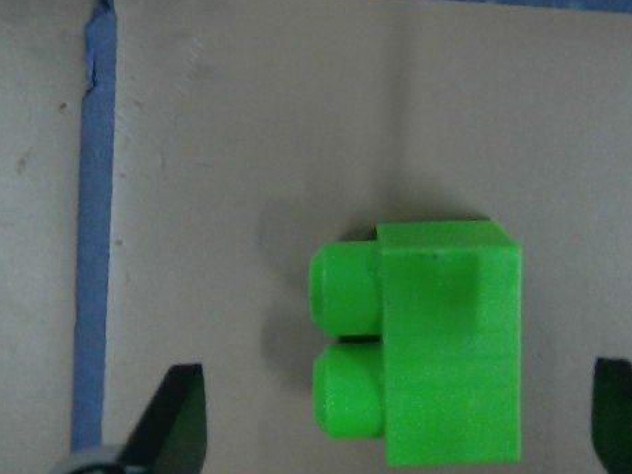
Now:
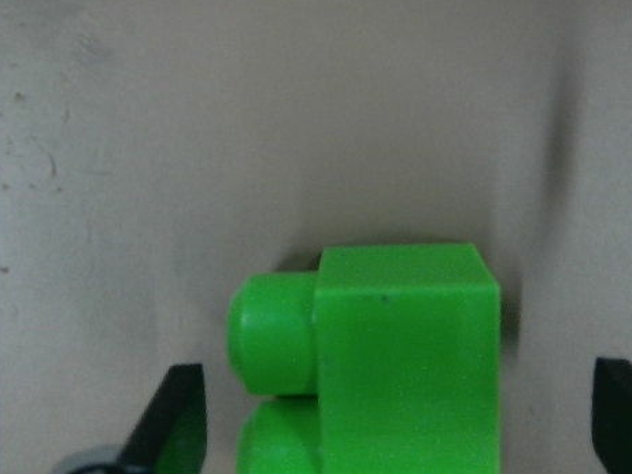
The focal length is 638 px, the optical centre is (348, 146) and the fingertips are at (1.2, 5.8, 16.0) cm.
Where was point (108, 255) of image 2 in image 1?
[205, 230]
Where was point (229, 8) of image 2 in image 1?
[307, 36]
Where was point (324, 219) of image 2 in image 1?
[377, 202]
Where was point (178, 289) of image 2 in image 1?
[261, 257]
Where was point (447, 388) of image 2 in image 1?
[481, 330]
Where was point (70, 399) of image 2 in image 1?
[169, 349]
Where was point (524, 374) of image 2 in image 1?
[535, 326]
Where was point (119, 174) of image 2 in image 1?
[216, 165]
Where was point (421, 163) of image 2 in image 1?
[455, 157]
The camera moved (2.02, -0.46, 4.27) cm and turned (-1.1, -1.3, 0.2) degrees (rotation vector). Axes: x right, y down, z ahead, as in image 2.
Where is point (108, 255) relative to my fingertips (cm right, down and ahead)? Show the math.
Match in image 1: (205, 230)
Lens distortion: small
Corrected for the turn = (205, 230) rotated by (1.1, 1.3, -0.2) degrees = (221, 218)
Disparity in x = 221 − 108 = 113 px
Pixels from centre = 221 − 348 = -127 px
Depth = (focal length × move right − pixels from centre × move ahead) / disparity = (638 × 2.02 − (-127) × 4.27) / 113 = (1288.76 − (-542.29)) / 113 = 1831.05 / 113 = 16.2 cm
Right of the camera = (x − centre x) × depth / focal length = (108 − 348) × 16.2 / 638 = -6.1 cm
Down from the camera = (y − centre y) × depth / focal length = (255 − 146) × 16.2 / 638 = 2.8 cm
Offset = (right, down, depth) − fingertips = (-6.1, 2.8, 16.2) − (1.2, 5.8, 16.0) = (-7.3, -3.0, 0.2) cm
Is that point where the fingertips would close? no
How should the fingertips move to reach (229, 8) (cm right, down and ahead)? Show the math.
Match in image 1: (307, 36)
Lens distortion: small
Corrected for the turn = (307, 36) rotated by (1.1, 1.3, -0.2) degrees = (321, 24)
Disparity in x = 321 − 229 = 92 px
Pixels from centre = 321 − 348 = -27 px
Depth = (focal length × move right − pixels from centre × move ahead) / disparity = (638 × 2.02 − (-27) × 4.27) / 92 = (1288.76 − (-115.29)) / 92 = 1404.05 / 92 = 15.3 cm
Right of the camera = (x − centre x) × depth / focal length = (229 − 348) × 15.3 / 638 = -2.9 cm
Down from the camera = (y − centre y) × depth / focal length = (8 − 146) × 15.3 / 638 = -3.3 cm
Offset = (right, down, depth) − fingertips = (-2.9, -3.3, 15.3) − (1.2, 5.8, 16.0) = (-4.1, -9.1, -0.7) cm
Is that point where the fingertips would close? no
